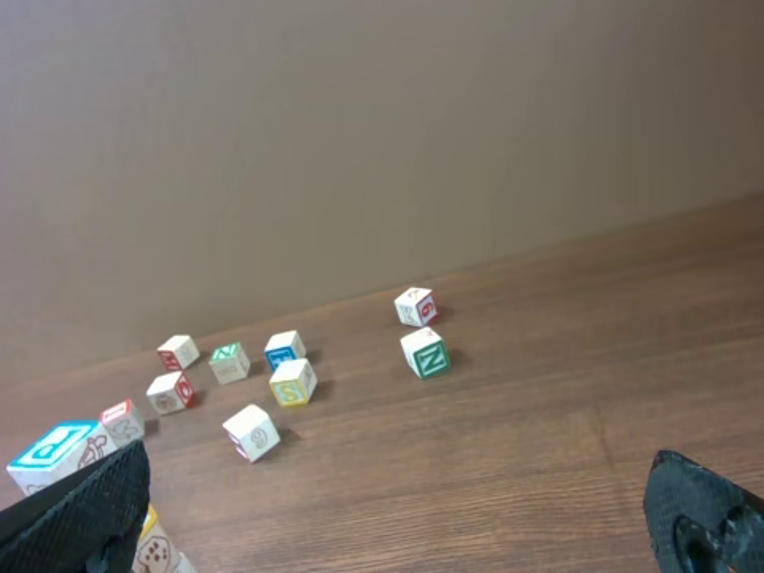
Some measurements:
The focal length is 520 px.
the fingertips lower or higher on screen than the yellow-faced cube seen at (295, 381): Lower.
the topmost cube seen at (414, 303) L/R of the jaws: Right.
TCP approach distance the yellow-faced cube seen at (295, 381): 12 in.
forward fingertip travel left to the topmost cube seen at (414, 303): 16 in.
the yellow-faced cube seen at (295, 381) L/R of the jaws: Left.
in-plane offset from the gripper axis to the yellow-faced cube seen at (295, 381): 4 in to the left and 8 in down.
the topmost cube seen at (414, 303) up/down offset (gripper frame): 7 in down.
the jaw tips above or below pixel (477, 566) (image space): Above.
